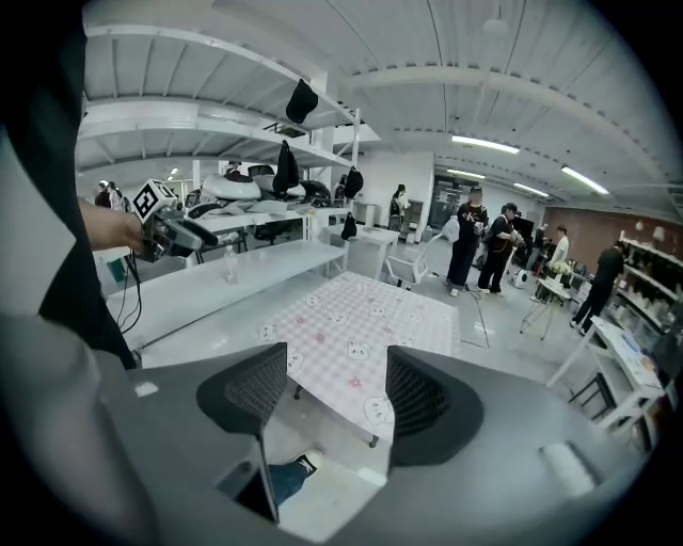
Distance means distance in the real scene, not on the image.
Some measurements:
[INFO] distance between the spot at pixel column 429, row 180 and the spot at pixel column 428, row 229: 1.54 m
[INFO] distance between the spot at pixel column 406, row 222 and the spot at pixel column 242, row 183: 4.50 m
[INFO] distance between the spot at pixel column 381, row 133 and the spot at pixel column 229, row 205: 3.52 m
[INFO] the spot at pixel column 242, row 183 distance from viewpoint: 0.74 m
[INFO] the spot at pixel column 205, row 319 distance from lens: 1.09 m
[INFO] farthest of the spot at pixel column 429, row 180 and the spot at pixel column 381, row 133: the spot at pixel column 429, row 180
